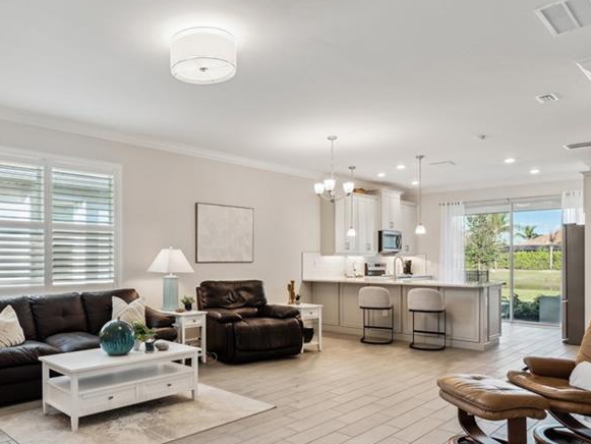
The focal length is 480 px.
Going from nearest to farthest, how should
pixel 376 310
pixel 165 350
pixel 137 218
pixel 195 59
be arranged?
1. pixel 195 59
2. pixel 165 350
3. pixel 137 218
4. pixel 376 310

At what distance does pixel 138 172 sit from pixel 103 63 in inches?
94.3

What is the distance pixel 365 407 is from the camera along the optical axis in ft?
13.5

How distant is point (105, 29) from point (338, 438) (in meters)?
3.24

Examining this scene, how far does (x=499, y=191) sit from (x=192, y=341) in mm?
7220

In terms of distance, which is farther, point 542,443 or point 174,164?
point 174,164

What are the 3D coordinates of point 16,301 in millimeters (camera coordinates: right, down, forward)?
(-2806, 798, 4390)

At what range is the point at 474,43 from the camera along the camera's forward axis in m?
3.82

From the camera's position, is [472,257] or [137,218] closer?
[137,218]

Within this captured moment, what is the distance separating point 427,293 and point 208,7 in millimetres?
5081

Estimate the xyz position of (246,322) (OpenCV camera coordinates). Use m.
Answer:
(-0.63, 1.26, 5.92)

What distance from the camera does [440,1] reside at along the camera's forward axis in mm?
3188

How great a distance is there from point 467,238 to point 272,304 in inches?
209

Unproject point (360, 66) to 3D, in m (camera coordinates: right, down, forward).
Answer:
(0.48, -1.23, 4.12)

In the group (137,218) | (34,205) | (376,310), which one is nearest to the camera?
(34,205)

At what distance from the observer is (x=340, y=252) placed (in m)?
8.92

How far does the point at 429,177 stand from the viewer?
9.70m

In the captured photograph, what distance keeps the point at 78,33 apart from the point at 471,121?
436cm

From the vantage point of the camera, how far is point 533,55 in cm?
411

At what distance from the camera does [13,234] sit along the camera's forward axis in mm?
4686

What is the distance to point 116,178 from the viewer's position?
5678 millimetres

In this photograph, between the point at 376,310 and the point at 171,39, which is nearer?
the point at 171,39

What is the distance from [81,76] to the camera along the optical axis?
3.91m
